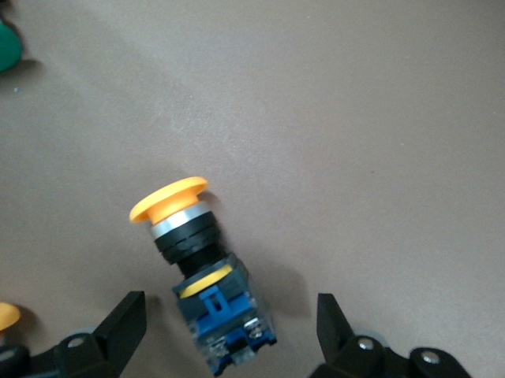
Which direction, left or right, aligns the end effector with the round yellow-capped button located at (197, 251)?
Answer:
For the round yellow-capped button located at (197, 251), it's left.
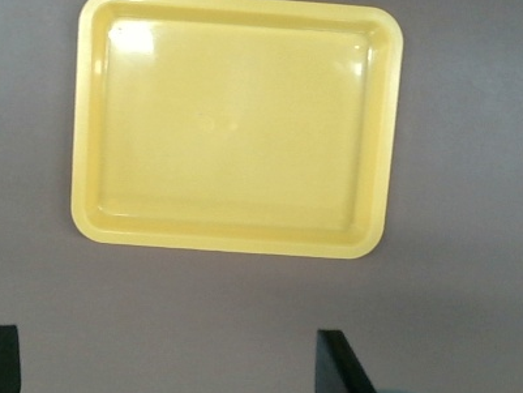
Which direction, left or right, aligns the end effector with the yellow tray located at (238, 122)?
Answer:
For the yellow tray located at (238, 122), it's right.
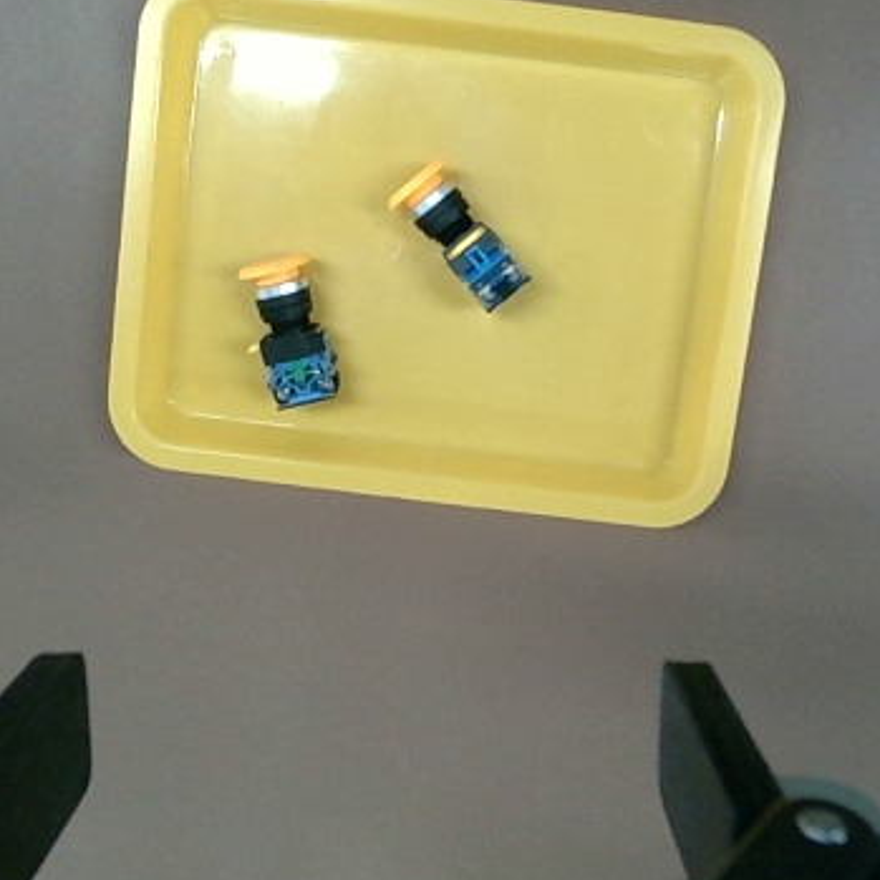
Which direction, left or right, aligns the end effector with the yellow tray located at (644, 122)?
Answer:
For the yellow tray located at (644, 122), it's right.
